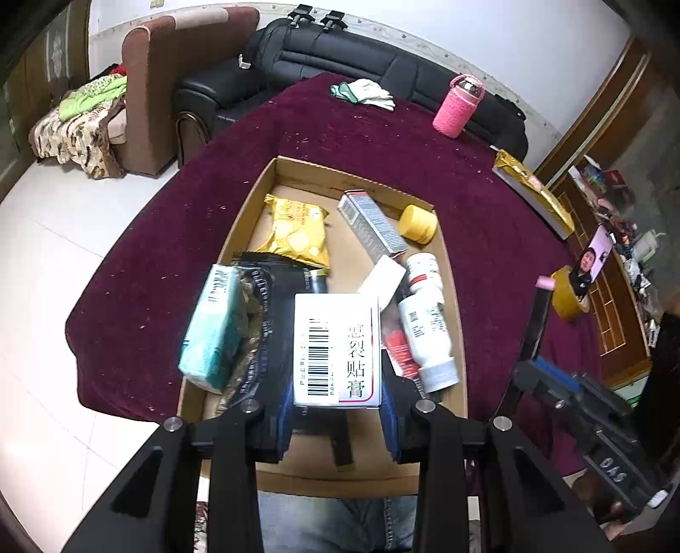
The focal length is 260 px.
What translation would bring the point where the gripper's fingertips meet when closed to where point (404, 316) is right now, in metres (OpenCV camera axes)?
(0.054, -0.011, 0.076)

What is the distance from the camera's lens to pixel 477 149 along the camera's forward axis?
602mm

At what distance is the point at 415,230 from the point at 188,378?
0.860 ft

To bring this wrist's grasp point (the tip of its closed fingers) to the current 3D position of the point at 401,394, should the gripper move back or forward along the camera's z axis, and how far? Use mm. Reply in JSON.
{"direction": "back", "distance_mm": 45}

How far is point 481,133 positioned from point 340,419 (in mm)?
1752

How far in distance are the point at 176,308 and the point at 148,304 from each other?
28 millimetres

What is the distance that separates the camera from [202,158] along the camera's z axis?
10.96 inches

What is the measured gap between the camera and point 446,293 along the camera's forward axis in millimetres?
246

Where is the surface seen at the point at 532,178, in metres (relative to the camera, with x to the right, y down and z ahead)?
(0.520, -0.291, 0.508)

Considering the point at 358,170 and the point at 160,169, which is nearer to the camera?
the point at 358,170

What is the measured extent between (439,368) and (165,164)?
1694 mm

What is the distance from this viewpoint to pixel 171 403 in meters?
0.15

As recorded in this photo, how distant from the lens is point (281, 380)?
9.2cm

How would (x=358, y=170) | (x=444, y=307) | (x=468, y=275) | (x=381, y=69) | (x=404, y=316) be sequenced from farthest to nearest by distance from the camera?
(x=381, y=69) > (x=358, y=170) > (x=468, y=275) > (x=444, y=307) > (x=404, y=316)

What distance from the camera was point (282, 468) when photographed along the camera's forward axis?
152 mm

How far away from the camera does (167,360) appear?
0.17 metres

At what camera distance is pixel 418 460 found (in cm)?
6.6

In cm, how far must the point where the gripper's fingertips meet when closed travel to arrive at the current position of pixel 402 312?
9.5

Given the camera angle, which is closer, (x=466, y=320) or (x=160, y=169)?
(x=466, y=320)

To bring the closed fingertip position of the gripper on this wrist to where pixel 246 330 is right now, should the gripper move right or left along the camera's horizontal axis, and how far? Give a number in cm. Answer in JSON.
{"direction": "left", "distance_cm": 6.6}

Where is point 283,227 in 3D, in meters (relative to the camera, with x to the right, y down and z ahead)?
(-0.046, -0.051, 0.215)

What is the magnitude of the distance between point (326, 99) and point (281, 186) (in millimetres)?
344

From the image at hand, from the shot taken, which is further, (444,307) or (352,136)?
(352,136)

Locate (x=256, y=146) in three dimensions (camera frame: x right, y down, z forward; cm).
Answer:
(-11.4, -19.7, 31.7)

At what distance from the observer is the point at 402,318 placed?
20.9 centimetres

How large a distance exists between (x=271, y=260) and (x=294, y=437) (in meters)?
0.13

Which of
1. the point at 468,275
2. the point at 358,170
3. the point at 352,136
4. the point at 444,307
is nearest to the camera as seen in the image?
the point at 444,307
